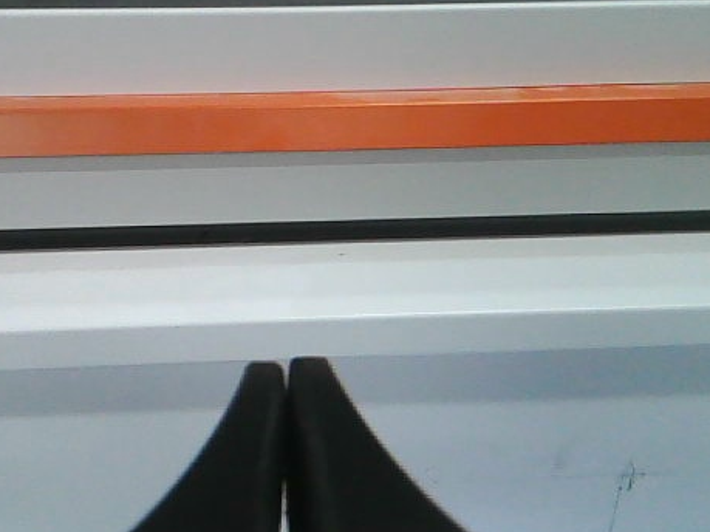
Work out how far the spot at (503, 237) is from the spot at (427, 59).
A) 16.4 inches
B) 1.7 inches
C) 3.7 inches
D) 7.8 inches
C

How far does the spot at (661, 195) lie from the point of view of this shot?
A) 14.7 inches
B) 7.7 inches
A

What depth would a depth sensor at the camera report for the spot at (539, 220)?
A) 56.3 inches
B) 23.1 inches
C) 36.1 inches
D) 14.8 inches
D

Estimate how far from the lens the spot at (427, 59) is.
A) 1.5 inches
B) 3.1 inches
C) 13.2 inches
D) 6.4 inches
C

